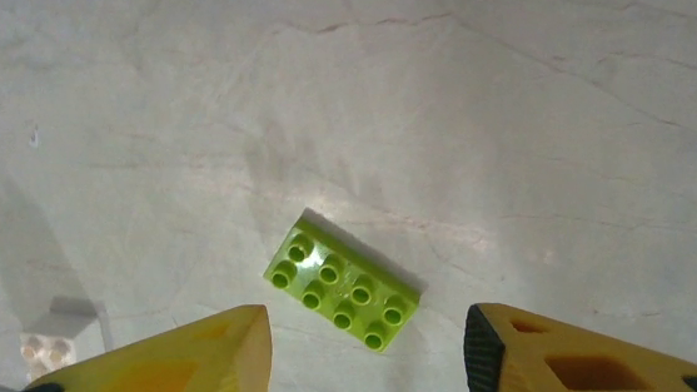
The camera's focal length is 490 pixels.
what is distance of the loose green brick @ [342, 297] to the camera 21.3 centimetres
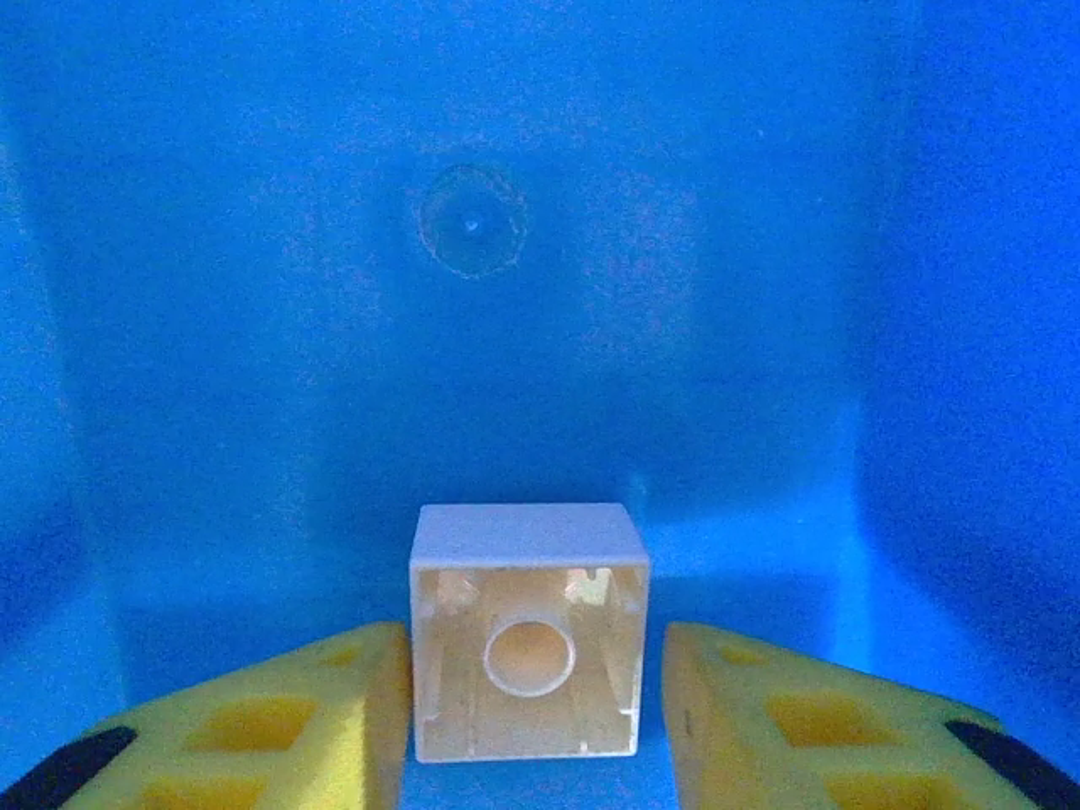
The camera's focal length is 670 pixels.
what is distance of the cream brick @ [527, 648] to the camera 8.8 centimetres
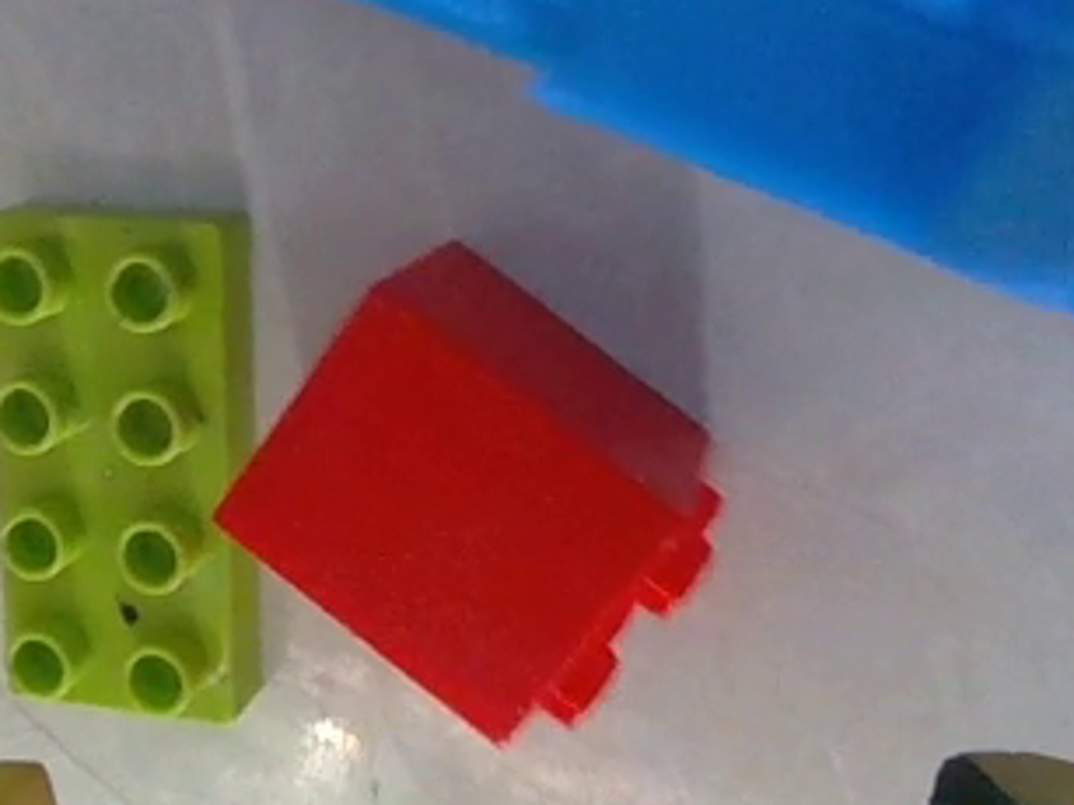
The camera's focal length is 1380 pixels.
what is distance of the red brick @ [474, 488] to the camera 13.4 centimetres
